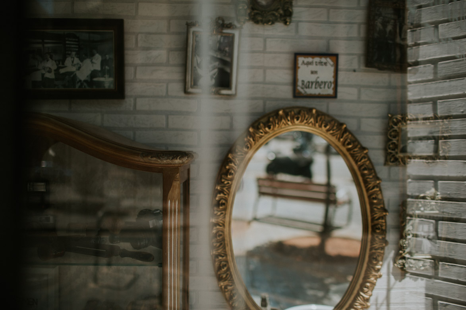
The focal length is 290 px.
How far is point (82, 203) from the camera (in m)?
0.967
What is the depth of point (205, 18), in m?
1.072
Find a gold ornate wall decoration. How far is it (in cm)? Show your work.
Pixel: (403, 137)
Opposite edges: (387, 143), (450, 132)
Apparent span = sqrt((450 - 387)^2 + (143 - 132)^2) = 64 px
Physical span: about 24.3 cm
Distance = focal length * physical span / apparent span = 290 * 24.3 / 64 = 110.1 cm
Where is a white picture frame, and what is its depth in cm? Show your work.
Pixel: (216, 57)
Opposite edges: (210, 93), (217, 18)
Apparent span = sqrt((217 - 210)^2 + (93 - 18)^2) = 75 px
Physical span: about 27.4 cm
Distance = focal length * physical span / apparent span = 290 * 27.4 / 75 = 105.9 cm
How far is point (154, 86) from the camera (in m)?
1.077
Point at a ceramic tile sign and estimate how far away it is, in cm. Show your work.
Pixel: (315, 75)
Opposite edges: (301, 97), (329, 54)
Apparent span = sqrt((329 - 301)^2 + (97 - 54)^2) = 51 px
Physical span: about 19.3 cm
Distance = focal length * physical span / apparent span = 290 * 19.3 / 51 = 109.7 cm
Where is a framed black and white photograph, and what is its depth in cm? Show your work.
Pixel: (73, 58)
Opposite edges: (23, 57), (123, 59)
Apparent span = sqrt((123 - 23)^2 + (59 - 57)^2) = 100 px
Physical span: about 35.6 cm
Distance = focal length * physical span / apparent span = 290 * 35.6 / 100 = 103.2 cm
